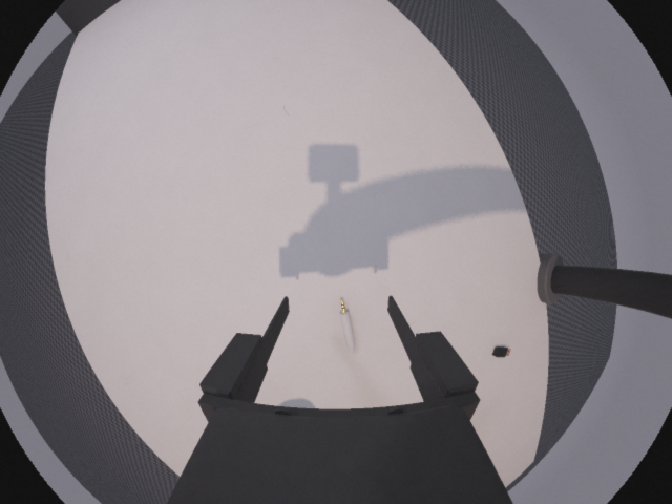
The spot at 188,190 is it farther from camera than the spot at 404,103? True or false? false
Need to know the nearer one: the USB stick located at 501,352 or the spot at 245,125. spot at 245,125
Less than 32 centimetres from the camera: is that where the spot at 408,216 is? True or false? true
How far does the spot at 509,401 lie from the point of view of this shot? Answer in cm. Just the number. 27.9
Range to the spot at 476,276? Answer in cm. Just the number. 25.5
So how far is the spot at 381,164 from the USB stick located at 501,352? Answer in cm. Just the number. 31.4
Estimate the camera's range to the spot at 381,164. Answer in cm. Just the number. 23.4
